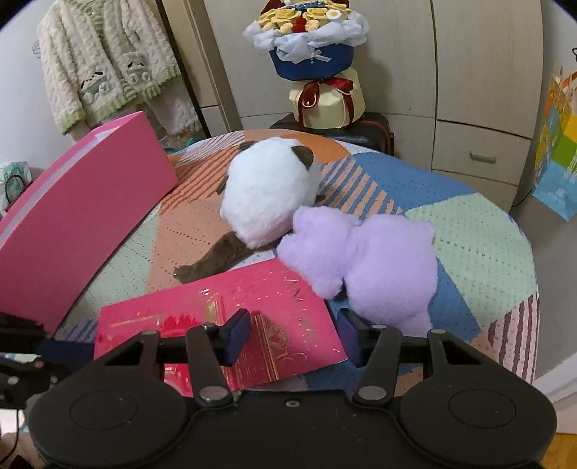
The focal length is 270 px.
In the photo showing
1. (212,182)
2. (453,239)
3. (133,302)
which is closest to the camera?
(133,302)

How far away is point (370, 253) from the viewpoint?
149 mm

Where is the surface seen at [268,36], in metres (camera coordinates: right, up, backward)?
(-0.048, 0.457, -0.427)

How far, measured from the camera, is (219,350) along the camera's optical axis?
94mm

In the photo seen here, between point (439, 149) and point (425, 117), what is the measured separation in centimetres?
12.2

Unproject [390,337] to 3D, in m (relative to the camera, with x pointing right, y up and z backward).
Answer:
(0.035, -0.029, -0.087)

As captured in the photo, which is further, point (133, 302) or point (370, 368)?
point (133, 302)

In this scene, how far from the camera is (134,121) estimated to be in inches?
9.44

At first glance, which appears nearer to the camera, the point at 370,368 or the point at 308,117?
the point at 370,368

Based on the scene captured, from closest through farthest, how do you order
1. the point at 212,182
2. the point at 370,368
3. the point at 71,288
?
the point at 370,368 → the point at 71,288 → the point at 212,182

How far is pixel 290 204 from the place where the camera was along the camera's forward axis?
184 millimetres

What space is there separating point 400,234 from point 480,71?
2.467 ft

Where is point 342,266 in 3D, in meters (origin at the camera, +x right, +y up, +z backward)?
(0.029, -0.007, -0.149)

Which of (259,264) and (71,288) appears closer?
(259,264)

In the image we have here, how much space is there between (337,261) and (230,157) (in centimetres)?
26.7

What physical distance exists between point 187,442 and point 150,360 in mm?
33

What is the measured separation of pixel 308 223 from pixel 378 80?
2.409 feet

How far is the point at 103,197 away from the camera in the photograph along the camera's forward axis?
0.771ft

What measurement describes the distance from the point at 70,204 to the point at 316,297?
25.4 cm

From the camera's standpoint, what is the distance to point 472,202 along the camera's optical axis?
225 mm

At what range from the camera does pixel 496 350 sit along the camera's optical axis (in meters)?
0.129

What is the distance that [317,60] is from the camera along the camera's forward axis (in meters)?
0.467

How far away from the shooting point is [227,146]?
15.02 inches
